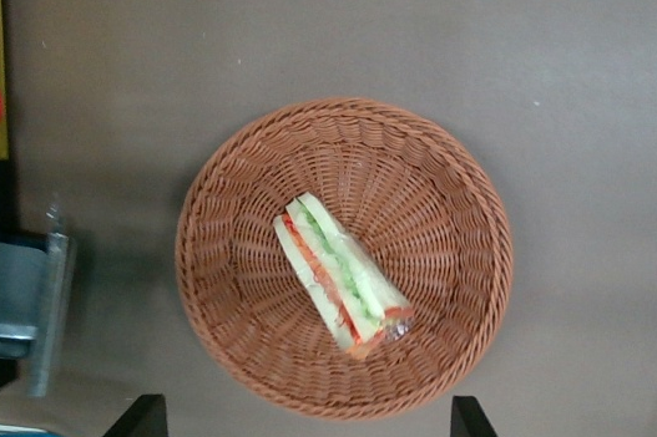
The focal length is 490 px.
Input: For the sandwich at pixel (x=365, y=313) to reach the round reddish-brown basket at pixel (x=390, y=173), which vertical direction in the image does it need to move?
Output: up
Input: Would the gripper, opening to 0.7 metres, be wide enough for the round reddish-brown basket at pixel (x=390, y=173)? Reply YES or NO.
Output: YES
